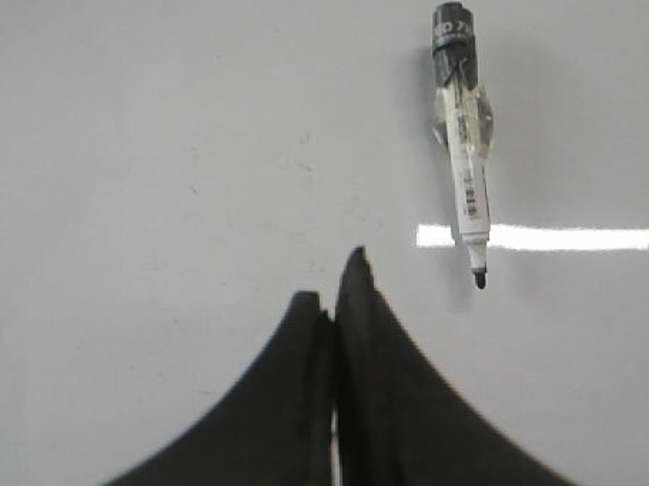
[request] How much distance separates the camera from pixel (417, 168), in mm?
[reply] 350 millimetres
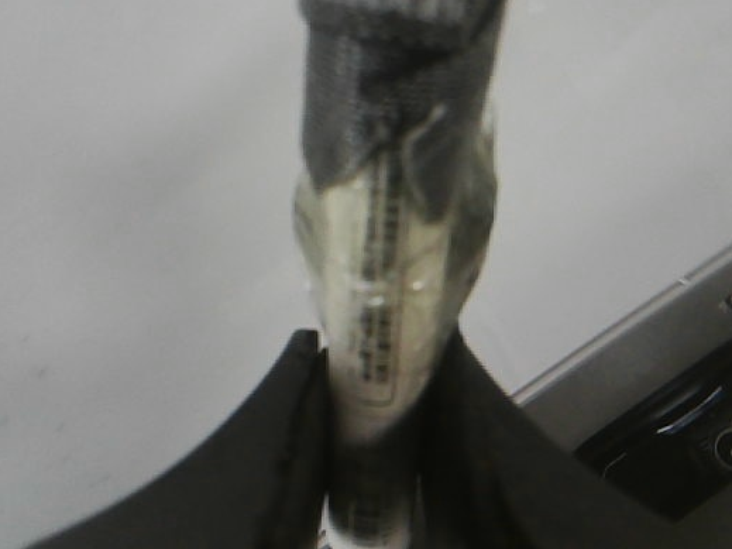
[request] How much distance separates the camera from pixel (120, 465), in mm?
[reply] 282 millimetres
